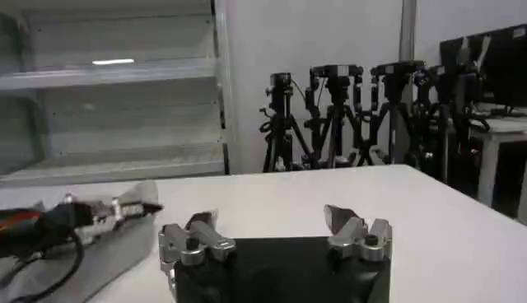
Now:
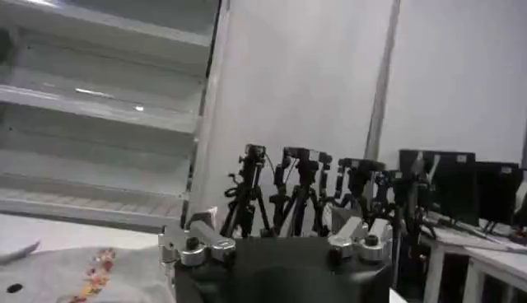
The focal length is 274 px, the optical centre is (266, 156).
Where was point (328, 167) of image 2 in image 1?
[360, 80]
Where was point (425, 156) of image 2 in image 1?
[472, 41]
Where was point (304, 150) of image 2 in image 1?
[331, 66]
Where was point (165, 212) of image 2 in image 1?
[209, 158]
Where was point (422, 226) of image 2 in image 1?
[472, 121]
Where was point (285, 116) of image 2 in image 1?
[304, 35]
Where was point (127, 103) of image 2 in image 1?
[146, 61]
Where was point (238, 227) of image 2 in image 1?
[279, 159]
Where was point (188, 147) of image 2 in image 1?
[214, 93]
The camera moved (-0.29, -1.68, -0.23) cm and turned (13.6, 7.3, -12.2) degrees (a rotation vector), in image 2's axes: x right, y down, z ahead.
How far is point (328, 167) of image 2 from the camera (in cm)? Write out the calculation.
In image 1: (360, 80)
Lens distortion: small
With the camera's turn undone = (360, 80) rotated by (-13.6, -7.3, 12.2) degrees = (327, 164)
Shift in y = 164 - 167 = -3 px, too small to triangulate
Depth: about 138.5 cm
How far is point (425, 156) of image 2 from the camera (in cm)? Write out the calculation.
In image 1: (472, 41)
Lens distortion: small
With the camera's turn undone = (472, 41) rotated by (-13.6, -7.3, 12.2) degrees = (424, 153)
Shift in y = 153 - 156 = -3 px, too small to triangulate
Depth: about 161.3 cm
